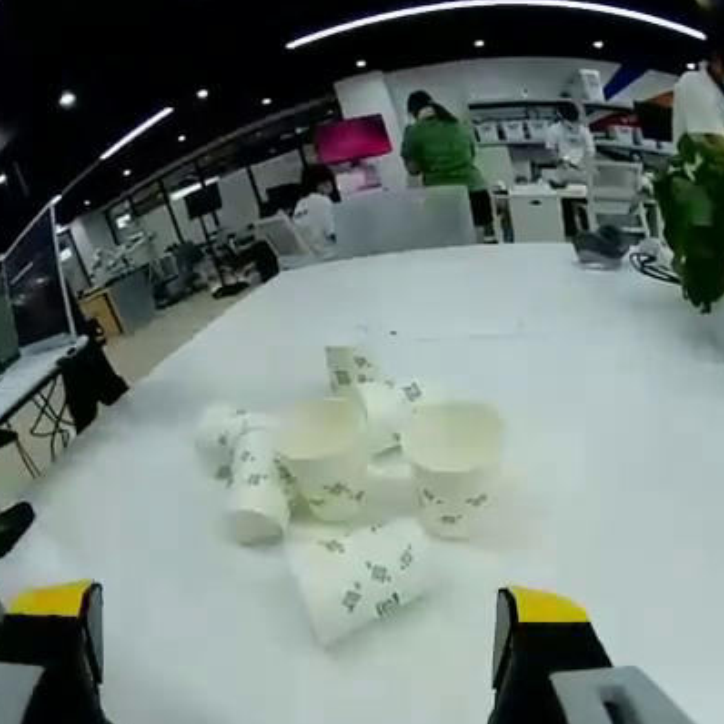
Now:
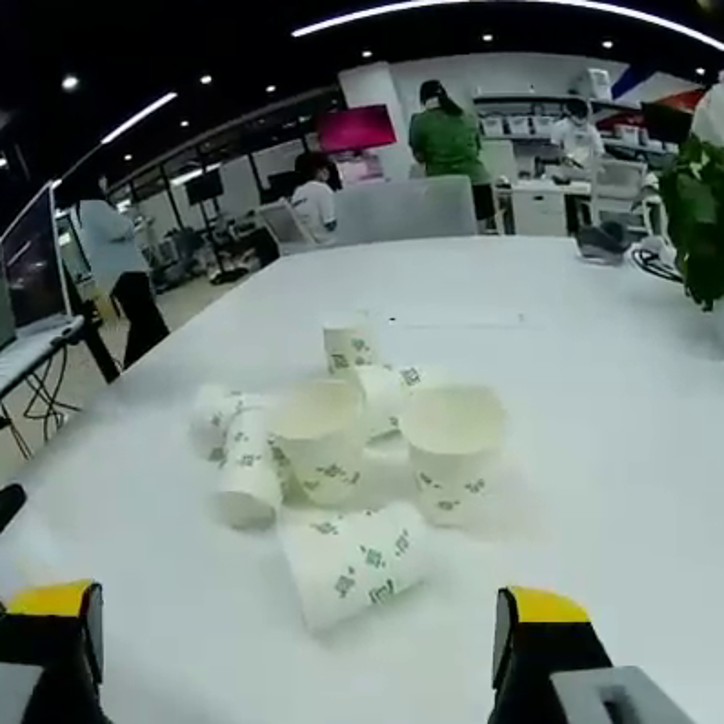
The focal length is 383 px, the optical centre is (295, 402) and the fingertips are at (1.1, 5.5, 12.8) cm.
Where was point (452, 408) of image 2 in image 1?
[452, 426]
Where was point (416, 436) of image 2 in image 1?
[418, 454]
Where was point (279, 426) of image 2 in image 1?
[284, 446]
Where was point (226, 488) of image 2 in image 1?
[234, 507]
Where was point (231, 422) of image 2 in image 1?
[238, 442]
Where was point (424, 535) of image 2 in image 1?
[428, 549]
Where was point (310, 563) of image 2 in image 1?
[318, 579]
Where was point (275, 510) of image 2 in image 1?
[282, 528]
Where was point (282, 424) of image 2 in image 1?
[287, 444]
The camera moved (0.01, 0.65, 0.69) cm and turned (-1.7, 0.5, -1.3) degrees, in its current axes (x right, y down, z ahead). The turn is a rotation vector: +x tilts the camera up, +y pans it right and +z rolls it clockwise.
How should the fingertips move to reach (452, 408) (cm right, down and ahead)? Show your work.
Same point in image 1: (452, 426)
Lens distortion: small
Without the rotation = (452, 426) rotated by (1.7, -0.5, 1.3) degrees = (447, 418)
Parallax in y = 418 − 408 = 10 px
Pixels from centre = 418 − 402 = 16 px
Depth = (focal length × move down − pixels from centre × move ahead) ÷ parallax = (383 × 0.65 − 16 × 0.69) ÷ 10 = (248.95 − 11.04) ÷ 10 = 237.91 ÷ 10 = 23.8 cm
Right of the camera ≈ 10.4 cm
Down from the camera ≈ 0.4 cm
From the fingertips = (right, down, depth) − fingertips = (10.4, 0.4, 23.8) − (1.1, 5.5, 12.8) = (9.3, -5.1, 11.0) cm
Would closing now pinch that exact spot? no
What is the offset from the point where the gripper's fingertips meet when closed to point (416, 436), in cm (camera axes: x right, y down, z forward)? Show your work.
Same point in image 1: (418, 454)
Lens distortion: small
Without the rotation = (418, 454) rotated by (1.7, -0.5, 1.3) degrees = (413, 445)
Parallax in y = 445 − 436 = 9 px, too small to triangulate
Depth ≈ 23.3 cm
Right of the camera ≈ 7.7 cm
Down from the camera ≈ 2.1 cm
From the fingertips = (right, down, depth) − fingertips = (7.7, 2.1, 23.3) − (1.1, 5.5, 12.8) = (6.6, -3.4, 10.5) cm
Would closing now pinch that exact spot? no
